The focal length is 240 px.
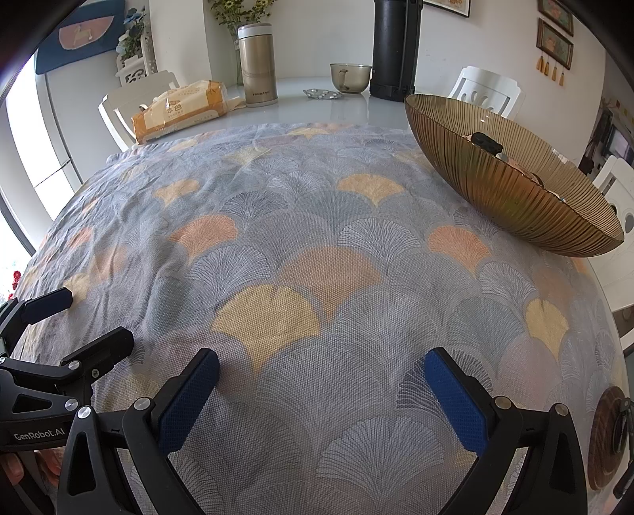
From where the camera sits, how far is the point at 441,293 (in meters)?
0.135

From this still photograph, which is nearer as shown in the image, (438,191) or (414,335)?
(414,335)

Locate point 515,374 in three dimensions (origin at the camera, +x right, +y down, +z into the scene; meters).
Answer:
(0.114, 0.054, 0.100)

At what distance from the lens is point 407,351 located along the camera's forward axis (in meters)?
0.115

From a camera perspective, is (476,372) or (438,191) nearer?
(476,372)

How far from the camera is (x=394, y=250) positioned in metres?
0.155

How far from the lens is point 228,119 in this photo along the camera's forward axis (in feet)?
1.189

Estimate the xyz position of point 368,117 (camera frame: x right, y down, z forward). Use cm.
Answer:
(8.2, -27.3, 33.6)

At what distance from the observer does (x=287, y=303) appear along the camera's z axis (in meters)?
0.133

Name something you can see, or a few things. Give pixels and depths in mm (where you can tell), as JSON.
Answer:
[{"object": "glass cup", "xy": [351, 77]}, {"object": "tall black cylinder", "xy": [396, 52]}, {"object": "blister pack", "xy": [322, 94], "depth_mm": 448}, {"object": "gold thermos", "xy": [258, 65]}, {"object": "bare white table", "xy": [349, 105], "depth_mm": 392}, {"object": "orange tissue pack", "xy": [178, 109], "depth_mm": 324}]

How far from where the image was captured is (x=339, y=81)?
446mm

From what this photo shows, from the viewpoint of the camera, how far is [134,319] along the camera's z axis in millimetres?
125

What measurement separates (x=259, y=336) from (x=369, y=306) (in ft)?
0.199

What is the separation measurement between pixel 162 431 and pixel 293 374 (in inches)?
2.64

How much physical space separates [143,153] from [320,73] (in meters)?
0.816

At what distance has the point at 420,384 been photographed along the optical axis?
4.12 inches

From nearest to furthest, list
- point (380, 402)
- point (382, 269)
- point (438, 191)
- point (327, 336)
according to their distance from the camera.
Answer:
point (380, 402), point (327, 336), point (382, 269), point (438, 191)

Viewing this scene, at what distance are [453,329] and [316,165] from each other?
0.625ft
